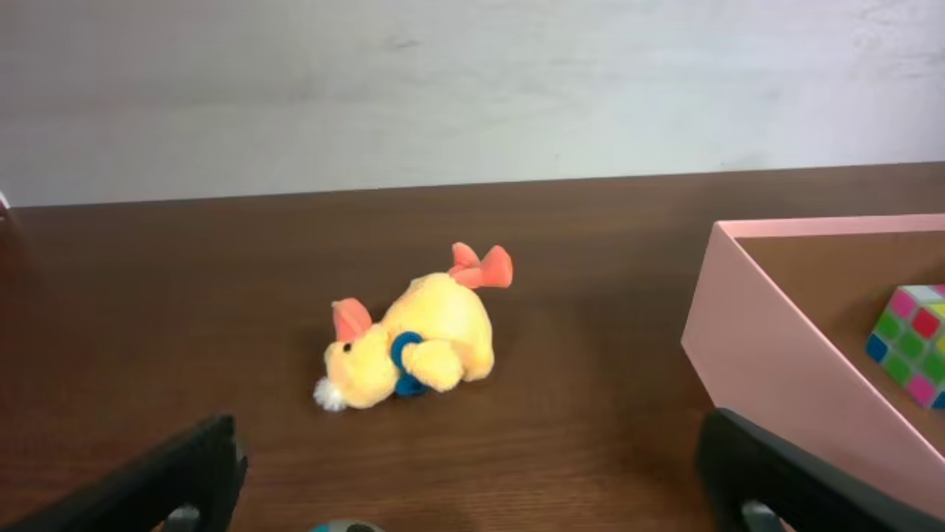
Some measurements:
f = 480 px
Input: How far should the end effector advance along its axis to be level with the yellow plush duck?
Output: 17.2 centimeters
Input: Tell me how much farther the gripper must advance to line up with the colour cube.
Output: 18.9 centimeters
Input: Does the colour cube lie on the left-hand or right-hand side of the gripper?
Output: right
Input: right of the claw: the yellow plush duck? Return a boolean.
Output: false
